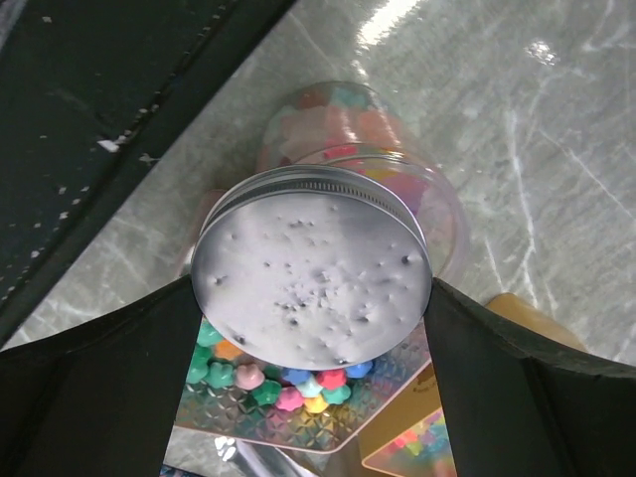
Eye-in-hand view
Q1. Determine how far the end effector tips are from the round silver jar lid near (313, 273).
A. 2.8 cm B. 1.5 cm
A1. B

